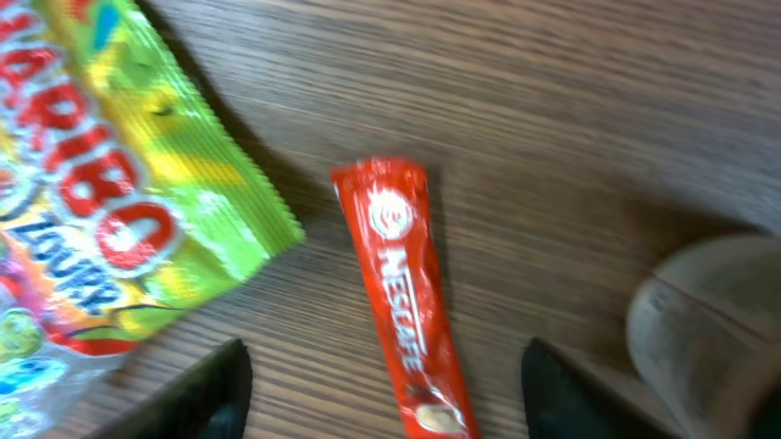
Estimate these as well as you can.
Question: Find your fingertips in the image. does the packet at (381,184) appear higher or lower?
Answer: Higher

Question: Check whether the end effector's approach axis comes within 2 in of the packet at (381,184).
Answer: Yes

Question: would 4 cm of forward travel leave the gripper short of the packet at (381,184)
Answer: Yes

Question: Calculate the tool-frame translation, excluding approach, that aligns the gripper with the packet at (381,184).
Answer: Left: 0.1 in, up: 0.9 in

